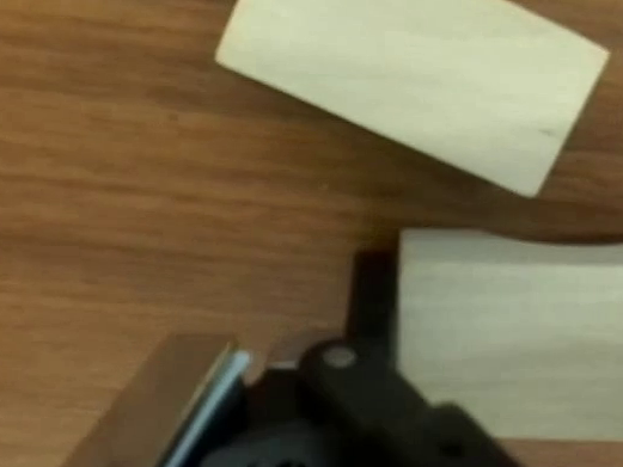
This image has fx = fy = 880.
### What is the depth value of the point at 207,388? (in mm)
115mm.

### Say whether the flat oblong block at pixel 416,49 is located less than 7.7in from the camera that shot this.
yes

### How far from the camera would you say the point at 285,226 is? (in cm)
Maybe 18.0cm.

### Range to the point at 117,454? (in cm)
Maybe 10.4cm.

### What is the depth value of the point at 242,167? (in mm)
Its depth is about 176mm.

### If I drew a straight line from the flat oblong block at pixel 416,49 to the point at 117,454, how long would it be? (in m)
0.082m or so.

